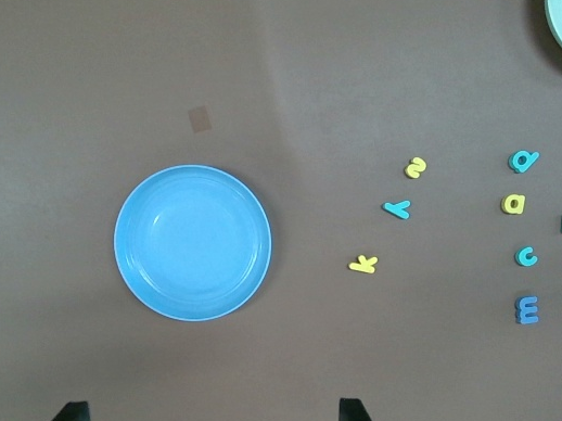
the blue plate depth along approach from the fingertips ... 39 centimeters
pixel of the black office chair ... not visible
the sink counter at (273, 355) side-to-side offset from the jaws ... no sink counter visible
